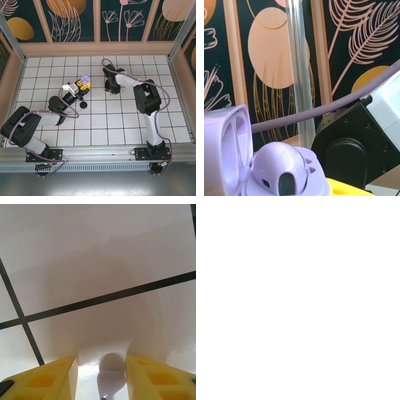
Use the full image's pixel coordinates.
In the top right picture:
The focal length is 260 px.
### Which is closer: the point at <219, 68>, the point at <318, 87>?
(A) the point at <219, 68> (B) the point at <318, 87>
A

### Checking: how far is the matching lilac earbud @ <281, 170> from my camera right now?
(A) 11.8 centimeters (B) 6.2 centimeters
B

### Which is closer: the hinged lid @ <210, 153>, the point at <243, 96>?
(A) the hinged lid @ <210, 153> (B) the point at <243, 96>
A

